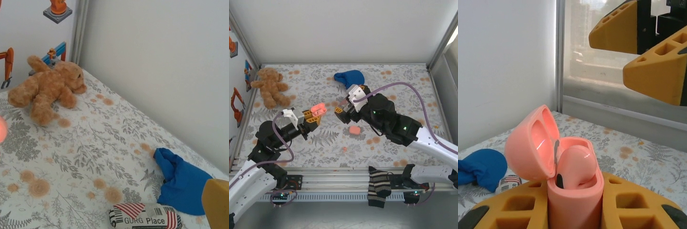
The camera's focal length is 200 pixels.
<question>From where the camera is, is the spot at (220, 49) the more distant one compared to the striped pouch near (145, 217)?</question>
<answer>yep</answer>
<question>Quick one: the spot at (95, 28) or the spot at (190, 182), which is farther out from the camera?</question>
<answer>spot at (95, 28)</answer>
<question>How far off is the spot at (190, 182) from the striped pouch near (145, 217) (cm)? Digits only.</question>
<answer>16.1</answer>
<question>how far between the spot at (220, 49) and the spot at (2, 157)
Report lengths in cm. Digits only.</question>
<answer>62.8</answer>
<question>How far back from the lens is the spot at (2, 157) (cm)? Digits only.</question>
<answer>47.7</answer>
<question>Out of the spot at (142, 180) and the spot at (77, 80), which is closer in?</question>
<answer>spot at (142, 180)</answer>
